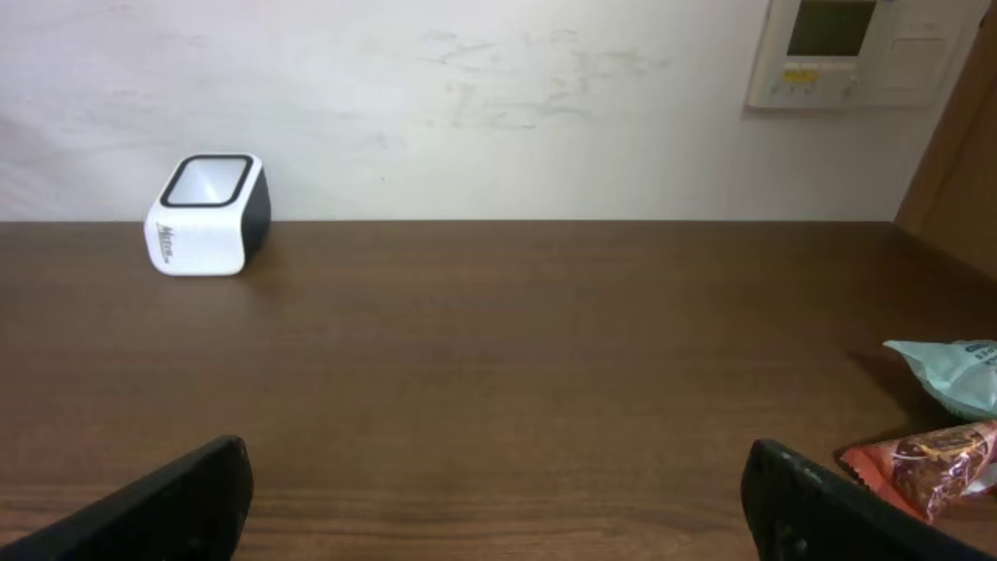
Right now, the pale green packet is 38.7 cm from the gripper tips.
